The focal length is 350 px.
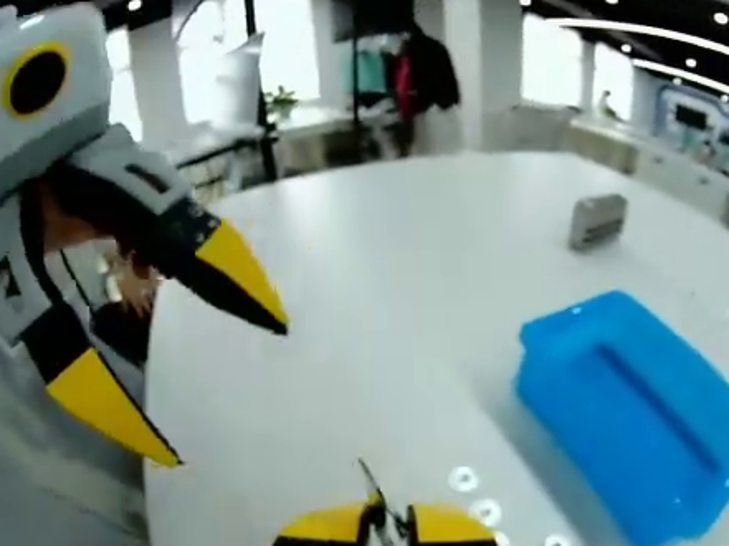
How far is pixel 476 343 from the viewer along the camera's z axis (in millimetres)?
272

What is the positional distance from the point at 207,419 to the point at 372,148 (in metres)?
2.367

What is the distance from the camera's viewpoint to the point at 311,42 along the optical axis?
359.5cm

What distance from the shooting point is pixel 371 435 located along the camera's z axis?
0.206 metres

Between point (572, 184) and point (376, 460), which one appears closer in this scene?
point (376, 460)

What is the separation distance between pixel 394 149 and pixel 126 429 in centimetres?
250.8

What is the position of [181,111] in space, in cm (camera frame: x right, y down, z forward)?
(-205.1, -189.2, 327.7)

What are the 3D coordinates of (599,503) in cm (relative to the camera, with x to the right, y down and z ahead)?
(13.9, 13.1, 13.9)

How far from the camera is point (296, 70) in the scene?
3.714 m

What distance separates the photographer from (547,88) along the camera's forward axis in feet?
13.935

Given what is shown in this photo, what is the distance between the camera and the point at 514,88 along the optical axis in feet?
11.803

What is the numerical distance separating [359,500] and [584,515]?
13.5 cm

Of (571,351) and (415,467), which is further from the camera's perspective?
(571,351)

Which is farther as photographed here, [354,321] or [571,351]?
[354,321]

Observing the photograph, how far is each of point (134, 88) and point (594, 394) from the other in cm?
444.5

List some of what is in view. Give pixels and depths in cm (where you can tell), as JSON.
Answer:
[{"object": "washers", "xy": [463, 477], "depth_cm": 17.3}, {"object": "tweezers", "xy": [379, 495]}]

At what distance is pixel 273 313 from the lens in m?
0.131

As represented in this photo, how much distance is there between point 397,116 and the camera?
2.176 meters
